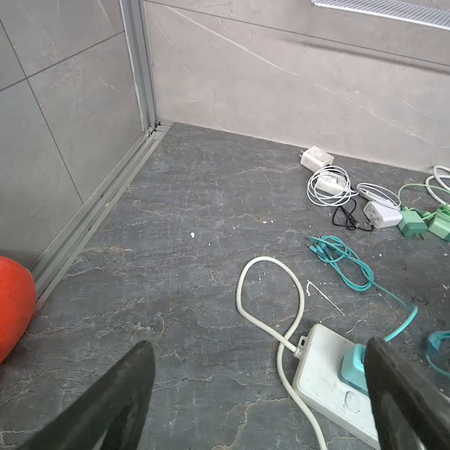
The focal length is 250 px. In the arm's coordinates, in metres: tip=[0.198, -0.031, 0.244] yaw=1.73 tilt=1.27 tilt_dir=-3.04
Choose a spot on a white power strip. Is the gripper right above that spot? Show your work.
White power strip: pixel (326, 374)
Spot straight below the gripper: (223, 441)
Gap right in the picture ≈ 0.110 m
Gap up in the picture ≈ 0.051 m
Picture right, in the arm's axes = (cos(yaw), sin(yaw)) = (cos(1.73), sin(1.73)) = (-0.159, 0.987)
Picture up, in the arm's axes = (-sin(yaw), cos(yaw)) = (-0.987, -0.159)
Move = gap right · picture right + gap up · picture up = 0.110 · (-0.159, 0.987) + 0.051 · (-0.987, -0.159) = (-0.068, 0.100) m
Target = tip + move = (0.198, -0.031) + (-0.068, 0.100) = (0.130, 0.069) m
Distance to move = √((-0.068)² + 0.100²) = 0.121 m
Lined up (within 0.02 m)? 0.121 ≥ 0.02, so no
